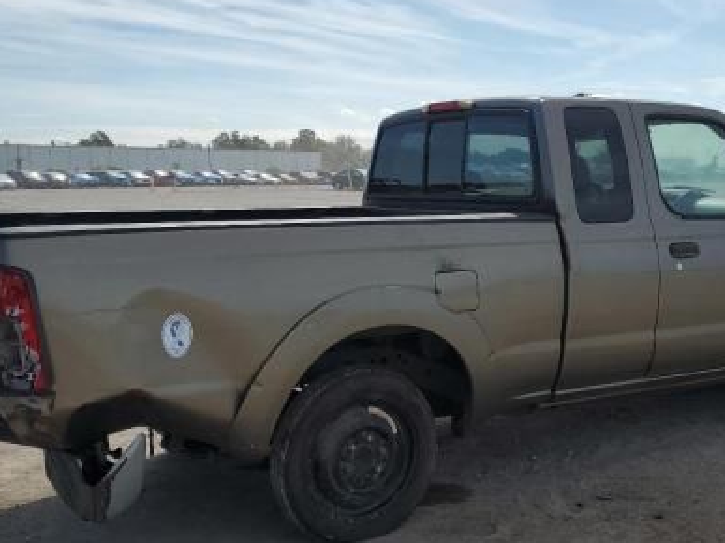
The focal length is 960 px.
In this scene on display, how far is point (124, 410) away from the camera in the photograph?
3.63 m

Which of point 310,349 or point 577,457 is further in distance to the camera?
point 577,457

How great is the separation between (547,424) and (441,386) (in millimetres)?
1675

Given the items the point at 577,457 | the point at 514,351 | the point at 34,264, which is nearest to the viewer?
the point at 34,264

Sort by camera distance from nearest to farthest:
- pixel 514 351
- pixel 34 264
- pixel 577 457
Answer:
1. pixel 34 264
2. pixel 514 351
3. pixel 577 457

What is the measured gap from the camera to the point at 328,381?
13.4ft

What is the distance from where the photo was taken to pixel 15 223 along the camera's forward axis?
16.0 ft

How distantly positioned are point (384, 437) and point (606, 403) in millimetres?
2544

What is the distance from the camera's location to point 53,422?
3.53 metres

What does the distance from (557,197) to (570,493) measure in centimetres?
149

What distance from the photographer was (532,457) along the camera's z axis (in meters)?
5.33

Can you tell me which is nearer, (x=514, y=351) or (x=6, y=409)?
(x=6, y=409)

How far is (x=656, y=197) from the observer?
4.93 meters

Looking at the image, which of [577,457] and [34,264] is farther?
[577,457]

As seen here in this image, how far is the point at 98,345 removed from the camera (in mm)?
3508

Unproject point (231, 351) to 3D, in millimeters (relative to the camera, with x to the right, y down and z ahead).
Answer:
(-507, 311, 3771)

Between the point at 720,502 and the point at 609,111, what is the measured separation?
6.75 feet

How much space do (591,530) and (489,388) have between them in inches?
31.3

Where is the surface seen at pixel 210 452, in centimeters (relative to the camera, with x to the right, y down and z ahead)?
(-67, 80, 426)

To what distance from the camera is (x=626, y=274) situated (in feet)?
15.5

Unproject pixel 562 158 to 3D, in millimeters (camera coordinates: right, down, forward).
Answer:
(996, -563, 4732)

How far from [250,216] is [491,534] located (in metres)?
2.24

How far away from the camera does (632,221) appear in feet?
15.8
